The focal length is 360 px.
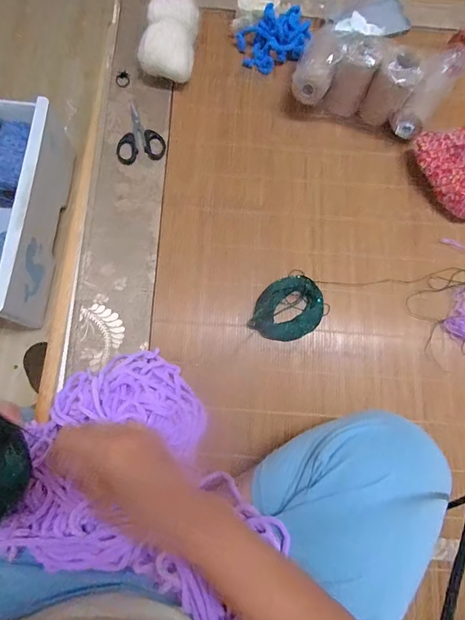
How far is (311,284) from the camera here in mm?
539

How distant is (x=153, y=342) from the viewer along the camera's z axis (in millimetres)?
529

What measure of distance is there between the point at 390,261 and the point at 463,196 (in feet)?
0.467

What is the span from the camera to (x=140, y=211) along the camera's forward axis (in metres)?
0.565

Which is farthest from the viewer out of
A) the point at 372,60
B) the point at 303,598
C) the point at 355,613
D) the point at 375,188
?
the point at 375,188

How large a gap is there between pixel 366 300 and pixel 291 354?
14.0 centimetres

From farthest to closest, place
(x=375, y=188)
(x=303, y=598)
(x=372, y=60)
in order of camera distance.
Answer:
(x=375, y=188)
(x=372, y=60)
(x=303, y=598)

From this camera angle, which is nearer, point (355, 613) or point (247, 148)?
point (355, 613)

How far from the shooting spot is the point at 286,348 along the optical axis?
53.3 centimetres

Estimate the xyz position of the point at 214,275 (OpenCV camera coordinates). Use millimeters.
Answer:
(-27, -52, 551)

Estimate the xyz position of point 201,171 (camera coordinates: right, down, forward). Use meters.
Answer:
(-0.050, -0.223, 0.583)

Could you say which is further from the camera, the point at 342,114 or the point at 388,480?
the point at 342,114

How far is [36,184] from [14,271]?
0.233 metres

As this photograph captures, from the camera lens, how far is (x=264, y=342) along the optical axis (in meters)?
0.532

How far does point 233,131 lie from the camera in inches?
23.71

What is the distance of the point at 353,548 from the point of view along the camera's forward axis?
34.0 cm

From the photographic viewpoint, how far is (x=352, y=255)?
0.561 meters

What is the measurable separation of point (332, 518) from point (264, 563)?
0.333ft

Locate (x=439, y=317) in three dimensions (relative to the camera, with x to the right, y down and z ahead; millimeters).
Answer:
(307, 10, 550)

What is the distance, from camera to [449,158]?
545mm

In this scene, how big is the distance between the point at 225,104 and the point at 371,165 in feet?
0.871

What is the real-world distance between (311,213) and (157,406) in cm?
36.6

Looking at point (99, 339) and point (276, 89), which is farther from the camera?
point (276, 89)
